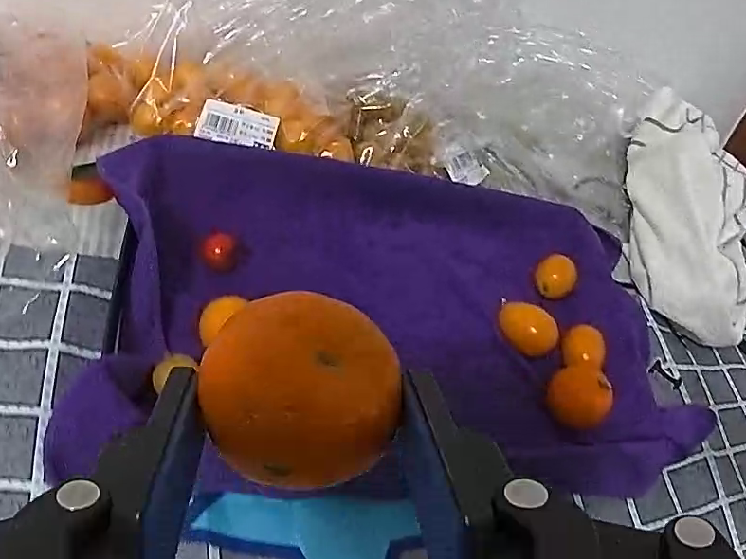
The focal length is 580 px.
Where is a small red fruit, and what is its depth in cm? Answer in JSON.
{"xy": [216, 250], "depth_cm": 33.5}
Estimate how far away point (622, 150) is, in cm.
50.2
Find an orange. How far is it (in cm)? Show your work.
Pixel: (300, 396)
Endpoints: (198, 390), (400, 390)
Size in the image = 400 − 198 = 202 px
Actual size ≈ 3.9 cm
Distance = focal length × actual size / size in the image = 580 × 3.9 / 202 = 11.2 cm
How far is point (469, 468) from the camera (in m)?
0.08
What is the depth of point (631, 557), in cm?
6.4
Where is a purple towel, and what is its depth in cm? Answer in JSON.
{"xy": [427, 255], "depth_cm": 39.9}
